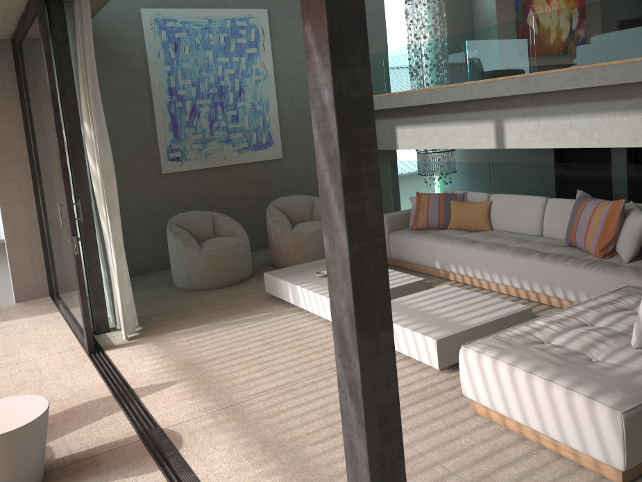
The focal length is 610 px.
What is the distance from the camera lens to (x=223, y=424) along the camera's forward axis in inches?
147

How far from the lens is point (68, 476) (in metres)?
3.37

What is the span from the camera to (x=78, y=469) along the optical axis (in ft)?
11.3

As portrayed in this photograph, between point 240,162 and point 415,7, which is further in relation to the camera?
point 415,7

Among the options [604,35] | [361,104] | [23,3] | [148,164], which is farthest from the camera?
[148,164]

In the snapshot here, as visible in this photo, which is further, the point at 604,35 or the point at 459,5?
the point at 459,5

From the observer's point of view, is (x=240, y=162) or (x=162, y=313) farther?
(x=240, y=162)

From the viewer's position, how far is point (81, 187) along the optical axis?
5.36 metres

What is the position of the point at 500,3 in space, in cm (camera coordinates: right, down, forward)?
(291, -384, 966)

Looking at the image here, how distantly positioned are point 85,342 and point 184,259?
1715 millimetres

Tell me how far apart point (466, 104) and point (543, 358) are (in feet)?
14.8

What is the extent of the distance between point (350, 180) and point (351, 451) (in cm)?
77

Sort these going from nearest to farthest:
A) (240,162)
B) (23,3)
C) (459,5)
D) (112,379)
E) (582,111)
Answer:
(112,379)
(23,3)
(582,111)
(240,162)
(459,5)

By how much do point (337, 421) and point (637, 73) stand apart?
3747 millimetres

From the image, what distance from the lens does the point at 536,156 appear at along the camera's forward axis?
27.8 feet

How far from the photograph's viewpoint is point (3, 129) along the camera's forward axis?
6.76 m

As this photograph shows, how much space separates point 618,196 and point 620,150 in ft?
4.67

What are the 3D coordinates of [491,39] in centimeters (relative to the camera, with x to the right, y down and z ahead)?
(185, -217, 648)

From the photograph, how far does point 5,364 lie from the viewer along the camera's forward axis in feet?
16.9

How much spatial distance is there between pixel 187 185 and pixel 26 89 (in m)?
2.30

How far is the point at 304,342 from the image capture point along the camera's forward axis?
4.91 m

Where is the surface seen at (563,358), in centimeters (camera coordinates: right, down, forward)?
(124, 60, 319)

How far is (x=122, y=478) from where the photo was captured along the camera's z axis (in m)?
3.30
